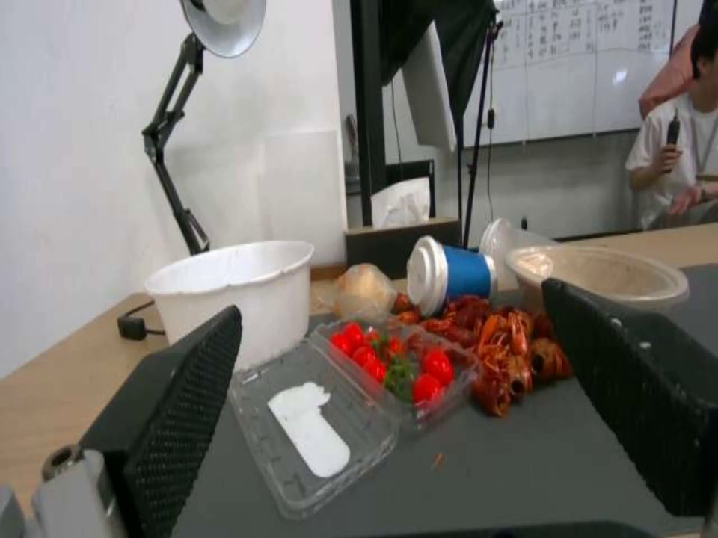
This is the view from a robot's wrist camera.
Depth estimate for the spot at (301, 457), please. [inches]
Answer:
In camera coordinates, the spot at (301, 457) has a depth of 11.8 in.
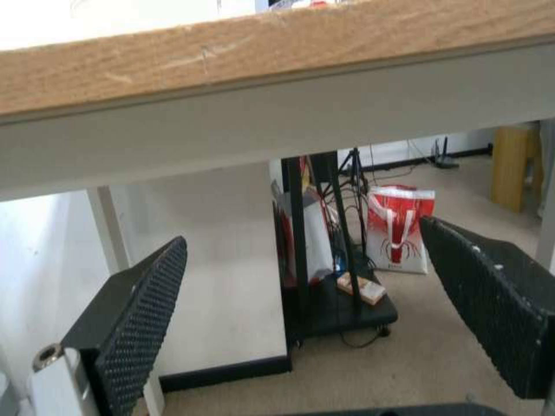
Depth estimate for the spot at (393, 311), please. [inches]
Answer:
In camera coordinates, the spot at (393, 311) has a depth of 41.3 in.
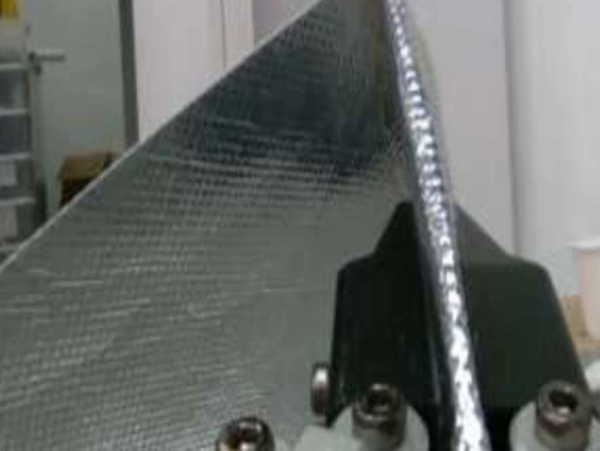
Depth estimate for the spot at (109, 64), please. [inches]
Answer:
In camera coordinates, the spot at (109, 64) has a depth of 204.2 in.
